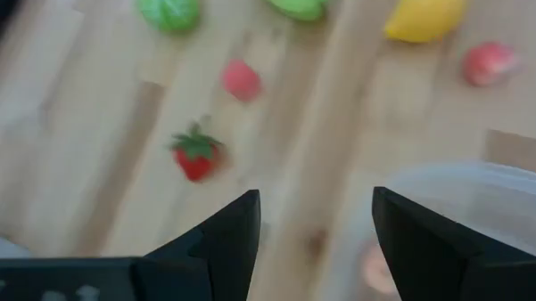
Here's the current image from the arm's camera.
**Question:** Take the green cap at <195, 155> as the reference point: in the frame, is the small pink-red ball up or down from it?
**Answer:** up

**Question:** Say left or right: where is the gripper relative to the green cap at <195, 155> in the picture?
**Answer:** right

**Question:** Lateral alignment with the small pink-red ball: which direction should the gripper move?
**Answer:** left

